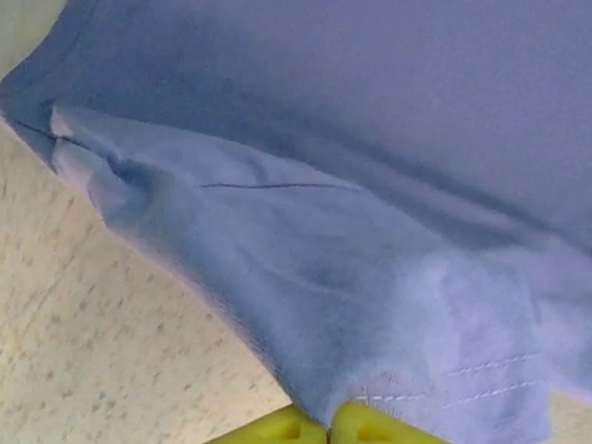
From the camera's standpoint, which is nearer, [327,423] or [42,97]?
[327,423]

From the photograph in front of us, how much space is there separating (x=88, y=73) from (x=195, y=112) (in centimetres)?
5.8

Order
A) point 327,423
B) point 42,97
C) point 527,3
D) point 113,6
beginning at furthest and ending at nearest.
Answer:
point 527,3 → point 113,6 → point 42,97 → point 327,423

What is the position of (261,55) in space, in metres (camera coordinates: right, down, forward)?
(-0.020, -0.101, 0.351)

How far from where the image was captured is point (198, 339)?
322 mm

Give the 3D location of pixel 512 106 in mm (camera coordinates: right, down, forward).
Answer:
(169, -90, 442)

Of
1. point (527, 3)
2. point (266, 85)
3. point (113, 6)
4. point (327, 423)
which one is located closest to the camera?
point (327, 423)

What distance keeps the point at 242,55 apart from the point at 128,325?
168 millimetres

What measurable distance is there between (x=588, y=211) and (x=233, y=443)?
459mm

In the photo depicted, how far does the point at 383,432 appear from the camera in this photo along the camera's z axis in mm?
79

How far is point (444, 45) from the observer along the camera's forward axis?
41.9 cm

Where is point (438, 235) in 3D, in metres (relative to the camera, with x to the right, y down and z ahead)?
(0.092, 0.009, 0.371)

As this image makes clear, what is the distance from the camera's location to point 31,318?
28.9cm

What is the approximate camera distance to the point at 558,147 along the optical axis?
0.459 m

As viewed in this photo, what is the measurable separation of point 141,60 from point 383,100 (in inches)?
6.21

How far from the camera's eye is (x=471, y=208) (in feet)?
1.310

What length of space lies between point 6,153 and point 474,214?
0.291 meters

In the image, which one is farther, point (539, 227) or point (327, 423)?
point (539, 227)

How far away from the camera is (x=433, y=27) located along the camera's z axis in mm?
417

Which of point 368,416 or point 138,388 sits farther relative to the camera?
point 138,388

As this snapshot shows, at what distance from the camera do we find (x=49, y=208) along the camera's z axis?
298 mm

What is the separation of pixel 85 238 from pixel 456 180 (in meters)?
0.247

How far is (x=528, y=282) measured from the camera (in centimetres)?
40.2
